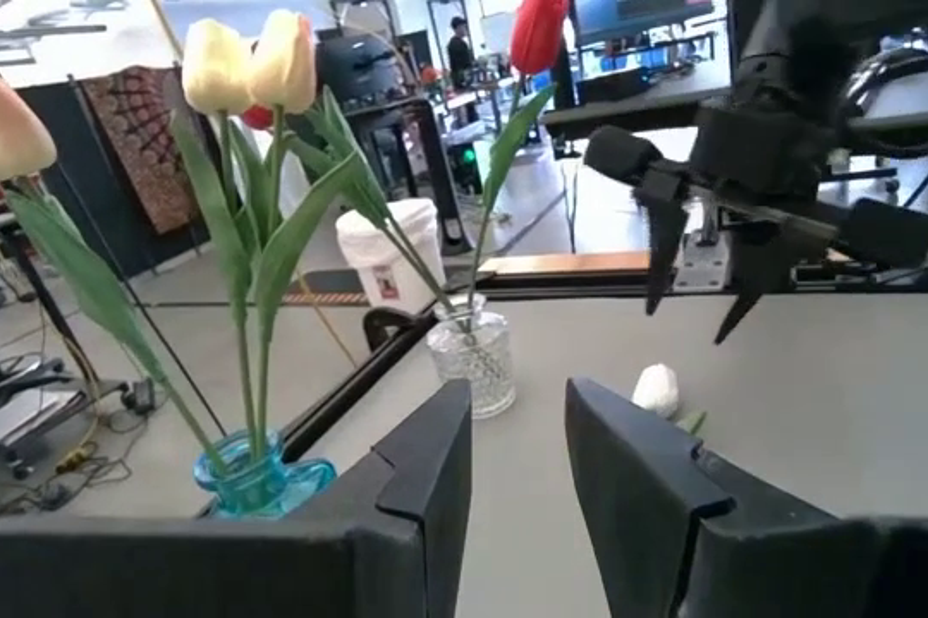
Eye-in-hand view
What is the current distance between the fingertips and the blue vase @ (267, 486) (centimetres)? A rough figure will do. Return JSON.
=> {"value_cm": 22}
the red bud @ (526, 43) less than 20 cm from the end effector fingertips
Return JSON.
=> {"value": false}
